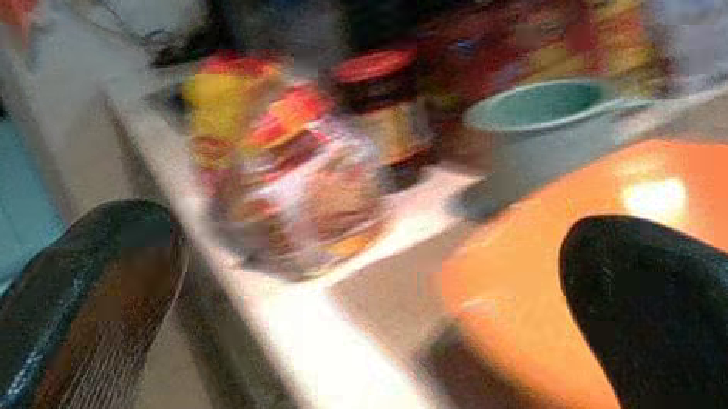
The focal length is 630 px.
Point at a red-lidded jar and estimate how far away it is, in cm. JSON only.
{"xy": [377, 81], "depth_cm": 49.0}
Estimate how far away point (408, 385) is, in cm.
30.3
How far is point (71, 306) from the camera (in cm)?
6.7
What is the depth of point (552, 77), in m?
0.483
